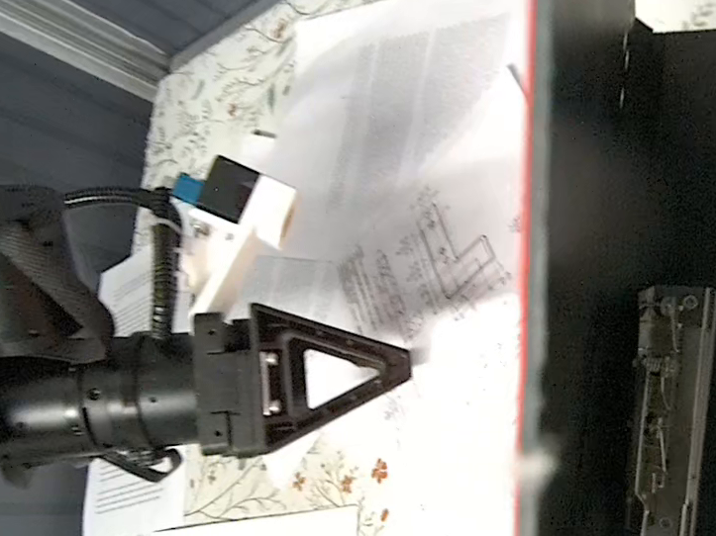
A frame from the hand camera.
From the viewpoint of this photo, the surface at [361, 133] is 58.0cm away.
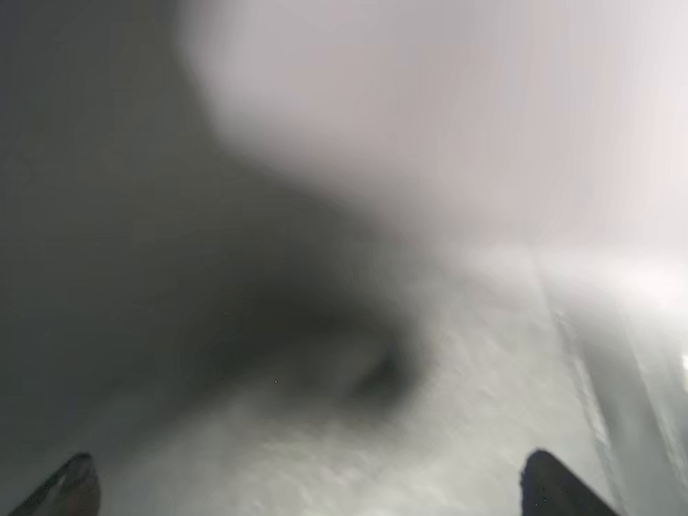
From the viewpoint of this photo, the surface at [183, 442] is 12.3cm away.
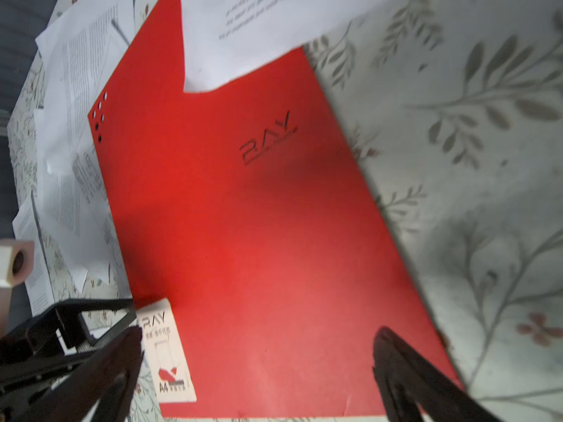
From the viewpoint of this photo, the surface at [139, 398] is 27.6cm away.
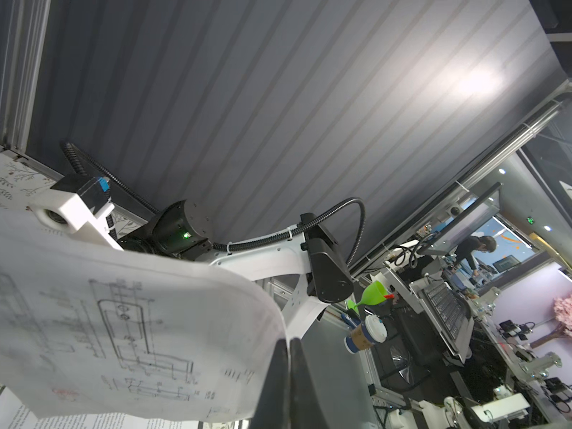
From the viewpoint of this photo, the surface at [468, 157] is 65.6cm away.
